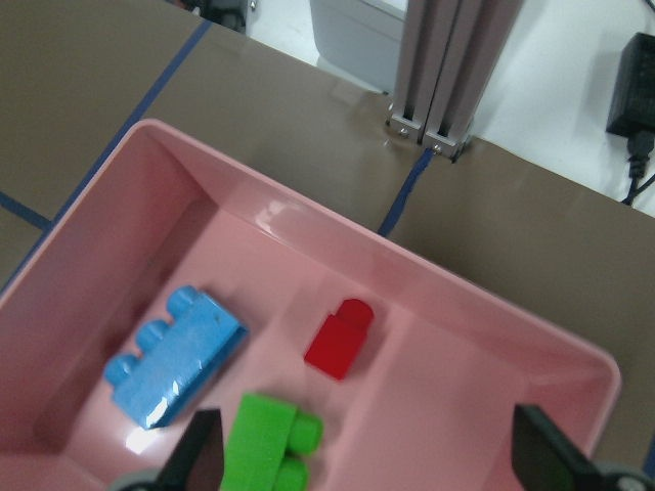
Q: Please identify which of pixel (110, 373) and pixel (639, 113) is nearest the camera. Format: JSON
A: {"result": "pixel (110, 373)"}
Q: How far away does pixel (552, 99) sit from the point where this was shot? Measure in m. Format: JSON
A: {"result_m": 0.474}
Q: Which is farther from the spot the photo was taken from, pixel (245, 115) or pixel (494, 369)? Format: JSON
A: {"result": "pixel (245, 115)"}
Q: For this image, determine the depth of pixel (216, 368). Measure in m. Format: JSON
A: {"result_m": 0.343}
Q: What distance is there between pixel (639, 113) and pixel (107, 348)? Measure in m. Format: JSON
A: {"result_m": 0.500}
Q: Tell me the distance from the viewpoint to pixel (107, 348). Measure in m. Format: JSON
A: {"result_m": 0.362}
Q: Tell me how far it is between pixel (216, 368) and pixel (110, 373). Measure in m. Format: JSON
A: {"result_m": 0.073}
